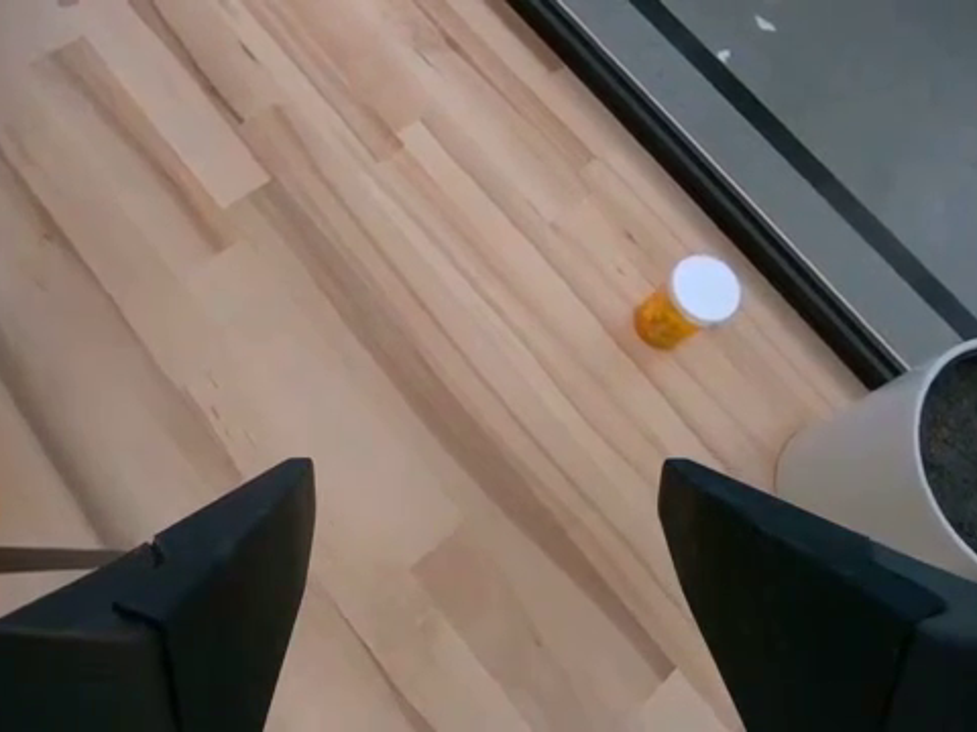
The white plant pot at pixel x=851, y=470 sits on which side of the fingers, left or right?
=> Right
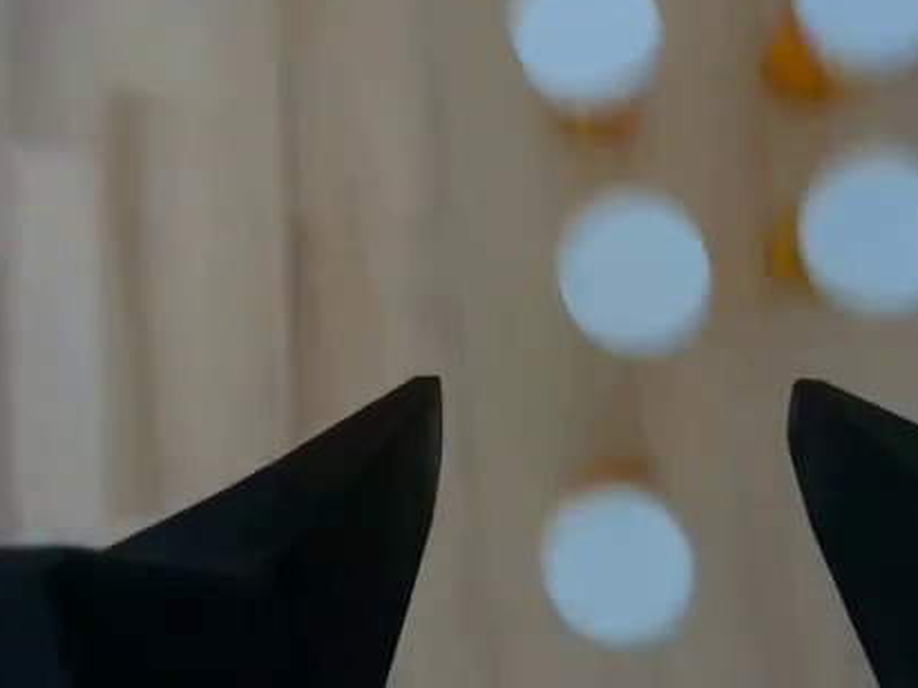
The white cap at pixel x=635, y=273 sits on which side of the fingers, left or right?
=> Right
